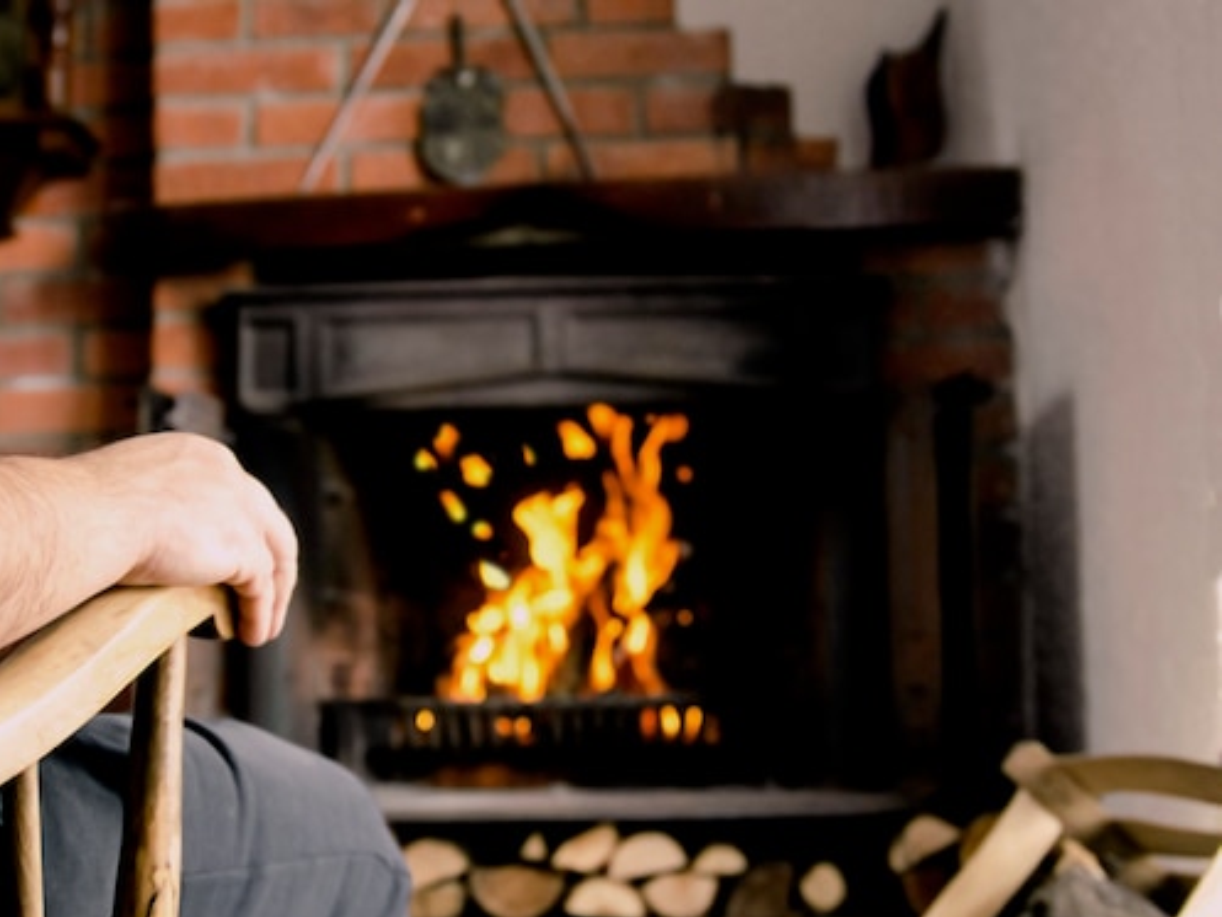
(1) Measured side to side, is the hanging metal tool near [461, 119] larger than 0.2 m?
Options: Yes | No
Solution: No
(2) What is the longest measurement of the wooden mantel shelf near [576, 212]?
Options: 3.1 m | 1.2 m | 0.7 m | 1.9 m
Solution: 1.2 m
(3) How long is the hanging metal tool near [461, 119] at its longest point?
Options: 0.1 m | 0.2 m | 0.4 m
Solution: 0.2 m
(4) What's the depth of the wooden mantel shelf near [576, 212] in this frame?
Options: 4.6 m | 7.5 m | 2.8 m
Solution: 2.8 m
